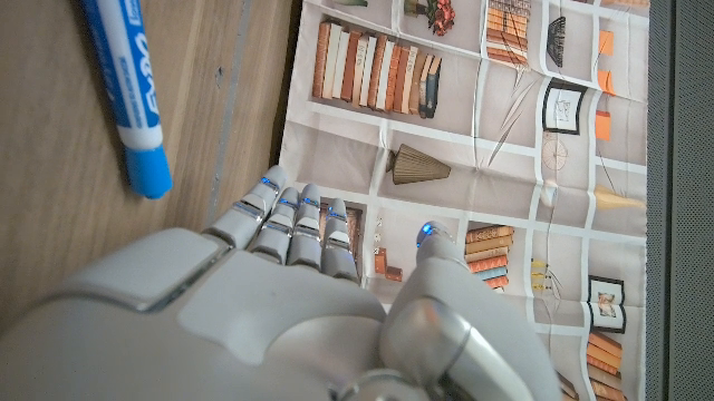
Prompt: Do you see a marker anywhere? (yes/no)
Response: yes

